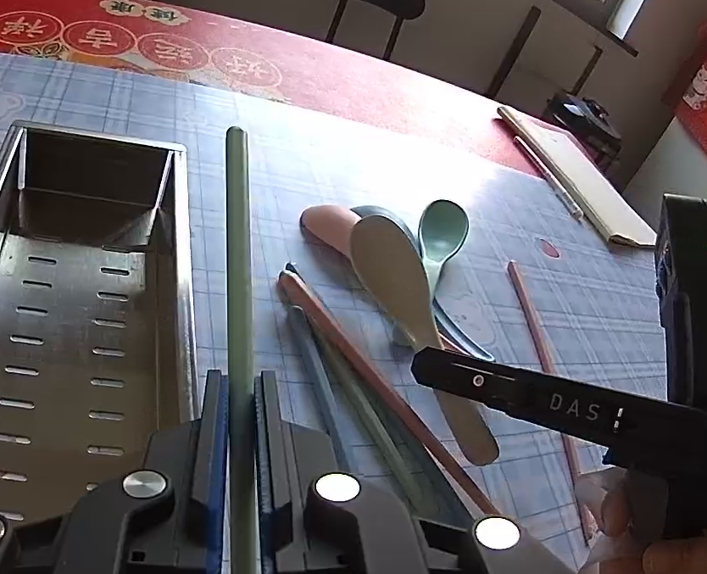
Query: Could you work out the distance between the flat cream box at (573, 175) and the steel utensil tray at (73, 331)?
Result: I'd say 62.1 cm.
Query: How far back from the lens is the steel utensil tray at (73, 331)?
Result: It's about 20.4 cm away.
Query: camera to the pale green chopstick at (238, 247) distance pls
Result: About 12.9 cm from the camera.
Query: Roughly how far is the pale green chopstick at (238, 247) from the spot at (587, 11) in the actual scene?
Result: Roughly 192.8 cm.
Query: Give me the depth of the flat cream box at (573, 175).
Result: Maybe 63.6 cm.
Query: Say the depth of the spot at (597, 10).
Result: The spot at (597, 10) sits about 156.1 cm away.
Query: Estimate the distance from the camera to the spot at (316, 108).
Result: That's 46.0 cm.
